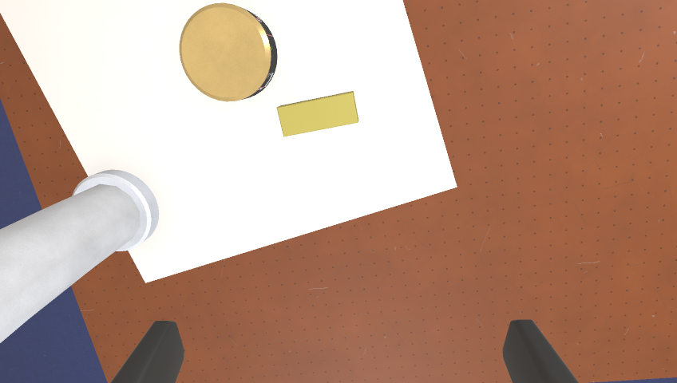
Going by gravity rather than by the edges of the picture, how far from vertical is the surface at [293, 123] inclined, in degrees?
90 deg
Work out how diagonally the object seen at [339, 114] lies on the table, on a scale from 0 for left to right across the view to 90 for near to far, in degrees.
11 deg
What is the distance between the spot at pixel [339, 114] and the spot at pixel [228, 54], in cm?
11 centimetres
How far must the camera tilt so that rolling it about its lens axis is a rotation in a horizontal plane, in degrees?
18 deg
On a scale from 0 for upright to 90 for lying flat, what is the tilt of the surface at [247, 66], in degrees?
90 deg
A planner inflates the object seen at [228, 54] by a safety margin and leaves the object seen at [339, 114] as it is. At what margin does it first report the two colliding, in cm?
2 centimetres
